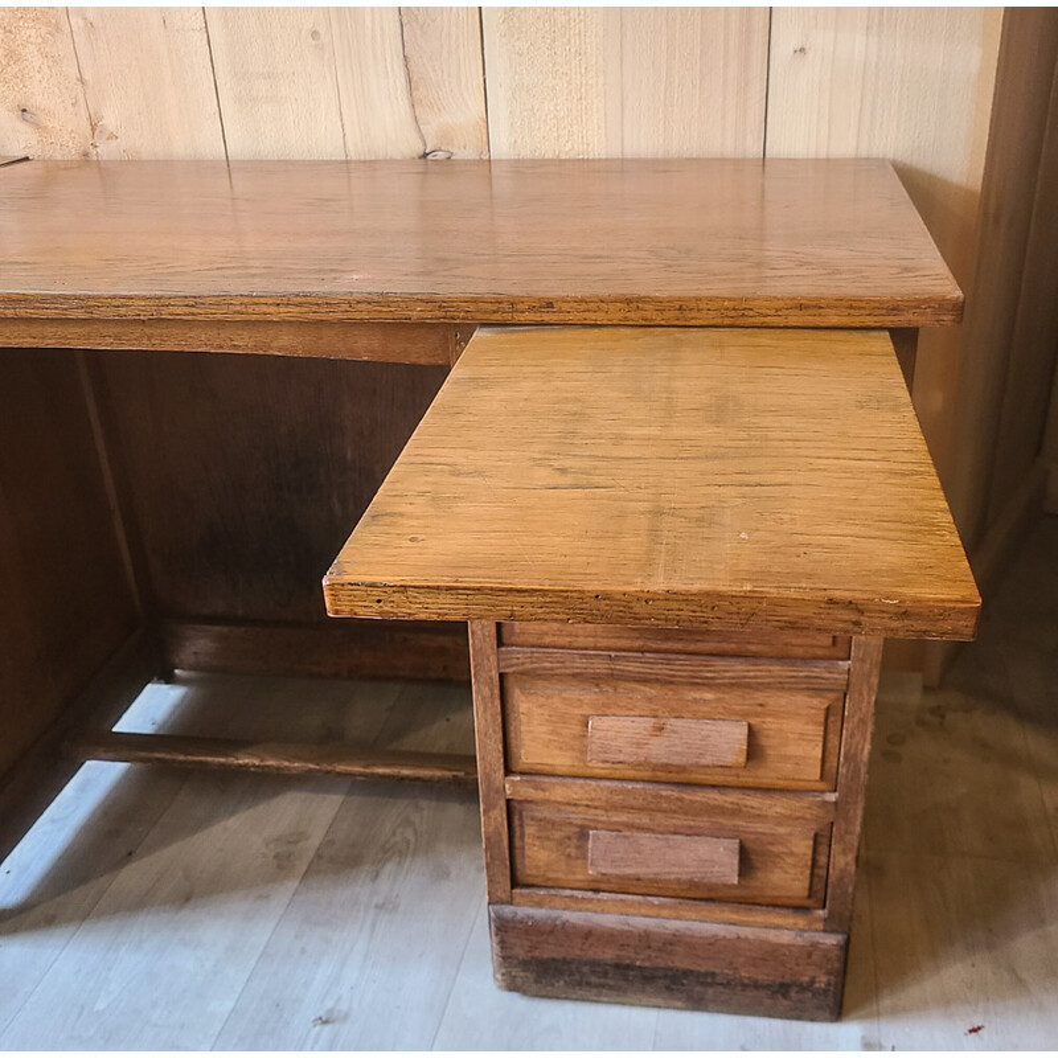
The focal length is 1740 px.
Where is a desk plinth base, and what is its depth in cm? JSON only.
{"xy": [669, 963], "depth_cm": 195.4}
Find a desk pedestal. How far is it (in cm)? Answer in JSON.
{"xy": [673, 812], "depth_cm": 182.5}
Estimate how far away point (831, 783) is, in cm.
179.5
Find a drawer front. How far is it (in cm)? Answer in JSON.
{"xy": [672, 640], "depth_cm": 172.9}
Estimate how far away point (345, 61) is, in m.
2.321
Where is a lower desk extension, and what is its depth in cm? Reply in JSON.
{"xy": [669, 640], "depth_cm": 172.9}
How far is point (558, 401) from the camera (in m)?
1.644
